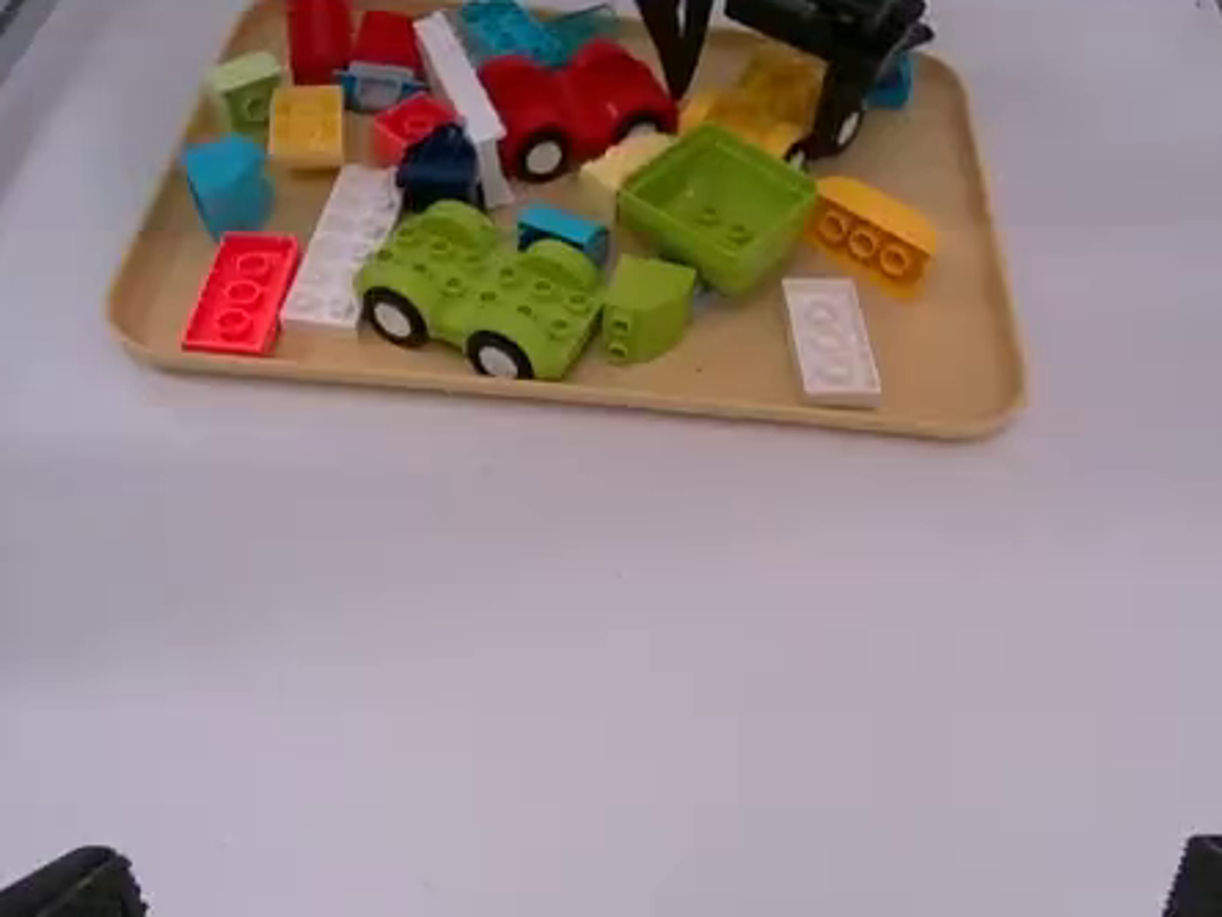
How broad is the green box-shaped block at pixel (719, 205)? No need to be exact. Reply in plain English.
The estimated width of the green box-shaped block at pixel (719, 205) is 7cm.
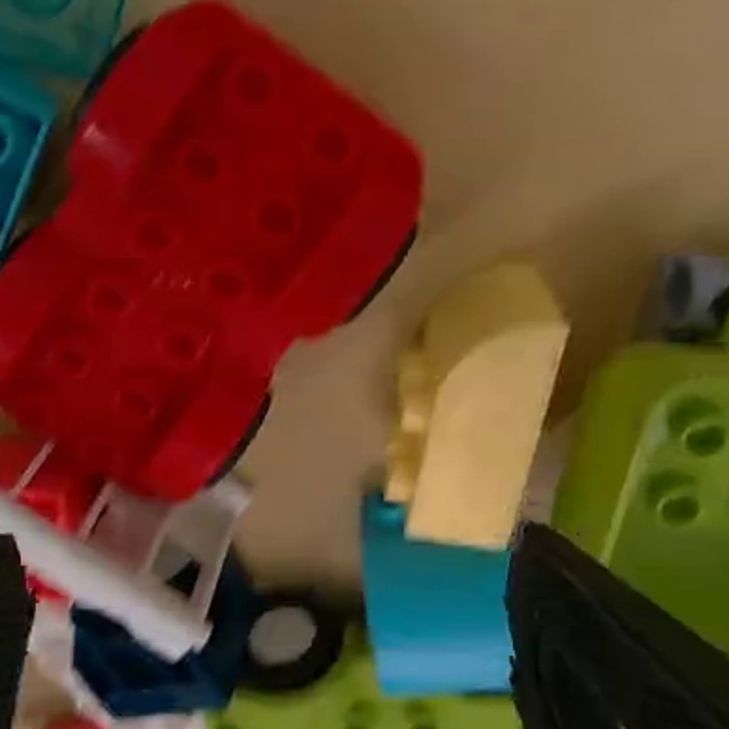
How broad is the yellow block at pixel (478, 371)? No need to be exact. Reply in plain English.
The estimated width of the yellow block at pixel (478, 371) is 3cm.
